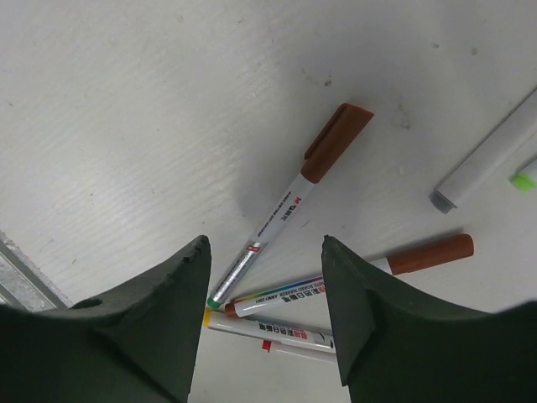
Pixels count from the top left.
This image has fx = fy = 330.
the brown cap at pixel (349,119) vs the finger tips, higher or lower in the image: higher
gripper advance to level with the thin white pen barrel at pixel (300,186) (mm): 33
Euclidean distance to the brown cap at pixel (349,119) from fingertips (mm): 67
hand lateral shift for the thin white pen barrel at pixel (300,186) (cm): 1.7 to the right
